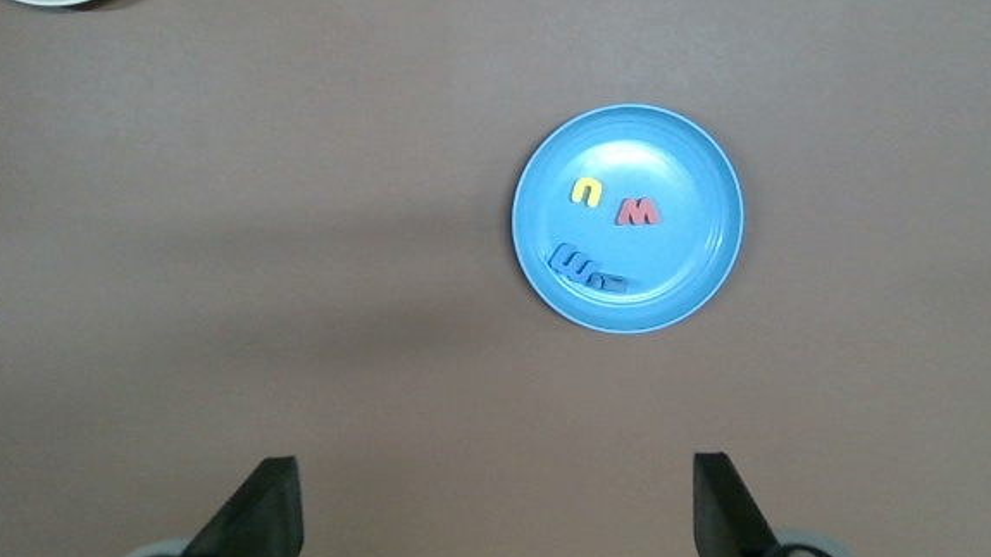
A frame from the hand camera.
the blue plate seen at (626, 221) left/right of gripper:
right
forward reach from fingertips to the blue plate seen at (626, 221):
0.427 metres
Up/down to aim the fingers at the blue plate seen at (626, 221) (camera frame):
up
